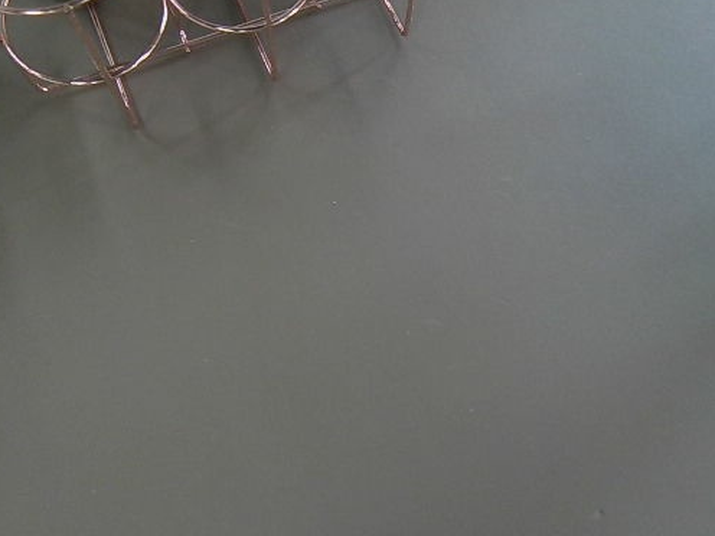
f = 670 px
depth to the surface at (x=632, y=94) ... 43.3 centimeters
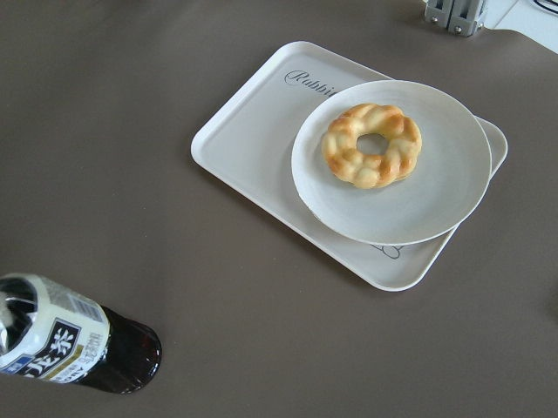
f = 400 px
depth to the surface at (x=182, y=91) ... 54.9 centimeters
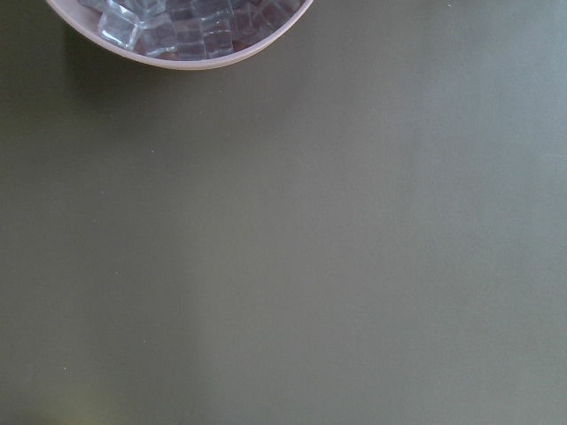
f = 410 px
depth to the surface at (x=524, y=253) ... 38.0 centimeters
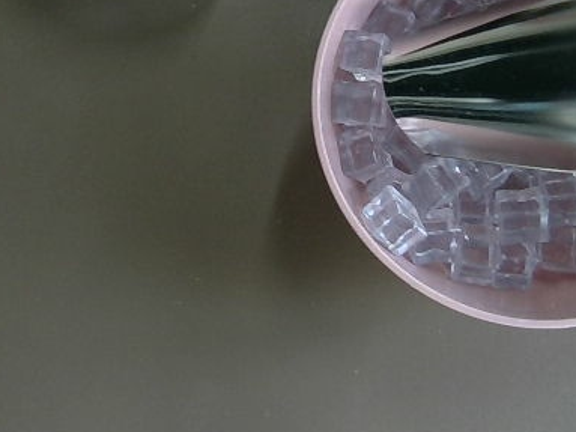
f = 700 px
depth to the surface at (x=209, y=193) ... 40.3 centimeters
